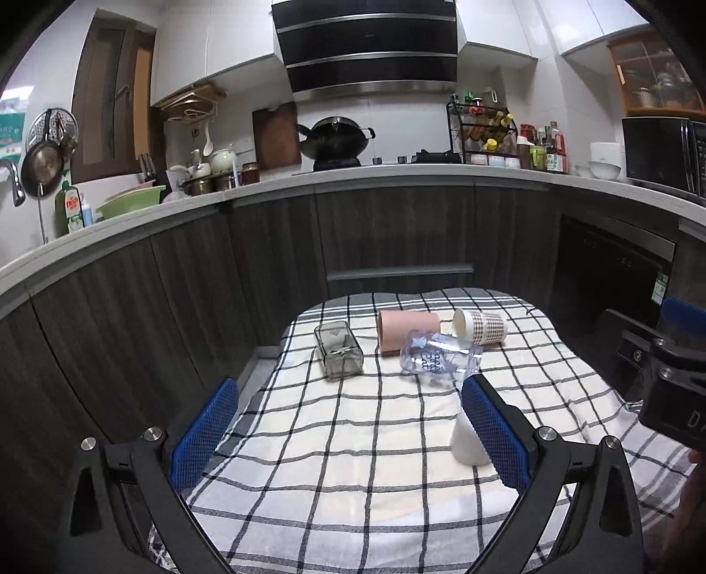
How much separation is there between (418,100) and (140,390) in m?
1.78

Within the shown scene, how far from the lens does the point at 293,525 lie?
198 millimetres

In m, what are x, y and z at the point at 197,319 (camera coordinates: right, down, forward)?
(-0.514, 0.065, 0.809)

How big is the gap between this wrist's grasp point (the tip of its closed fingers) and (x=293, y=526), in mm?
213

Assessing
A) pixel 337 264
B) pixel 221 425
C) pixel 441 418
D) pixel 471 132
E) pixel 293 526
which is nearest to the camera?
pixel 221 425

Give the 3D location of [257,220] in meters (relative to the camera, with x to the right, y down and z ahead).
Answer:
(-0.371, -0.315, 1.004)

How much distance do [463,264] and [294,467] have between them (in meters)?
0.97

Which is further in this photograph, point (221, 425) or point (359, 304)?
point (359, 304)

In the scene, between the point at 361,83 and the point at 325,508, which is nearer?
the point at 325,508

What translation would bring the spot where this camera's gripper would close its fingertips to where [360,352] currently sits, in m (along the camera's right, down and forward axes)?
(0.016, 0.049, 0.295)

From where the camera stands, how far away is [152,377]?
565 millimetres

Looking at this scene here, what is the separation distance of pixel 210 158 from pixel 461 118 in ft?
4.60

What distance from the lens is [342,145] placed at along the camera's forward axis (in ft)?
3.44

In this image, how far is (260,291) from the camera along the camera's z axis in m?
1.14

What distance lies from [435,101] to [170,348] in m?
1.71

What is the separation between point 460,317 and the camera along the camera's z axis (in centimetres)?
46.3

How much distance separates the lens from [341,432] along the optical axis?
0.33 m

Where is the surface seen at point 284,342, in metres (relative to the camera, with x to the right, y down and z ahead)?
(-0.139, 0.090, 0.553)

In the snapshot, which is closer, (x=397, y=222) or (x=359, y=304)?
(x=359, y=304)

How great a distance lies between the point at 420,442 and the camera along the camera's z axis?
30.1 centimetres

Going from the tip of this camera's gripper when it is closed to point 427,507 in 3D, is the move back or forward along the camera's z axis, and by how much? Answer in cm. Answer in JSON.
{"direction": "forward", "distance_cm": 8.5}

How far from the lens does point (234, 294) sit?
42.03 inches

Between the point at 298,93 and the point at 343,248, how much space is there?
95.6 cm

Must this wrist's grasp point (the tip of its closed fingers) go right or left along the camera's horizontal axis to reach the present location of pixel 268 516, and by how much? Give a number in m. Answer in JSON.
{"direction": "left", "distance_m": 0.086}

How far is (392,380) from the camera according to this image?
0.42 m

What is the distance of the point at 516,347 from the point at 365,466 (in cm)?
36.0

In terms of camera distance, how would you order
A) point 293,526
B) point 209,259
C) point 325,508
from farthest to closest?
point 209,259
point 325,508
point 293,526
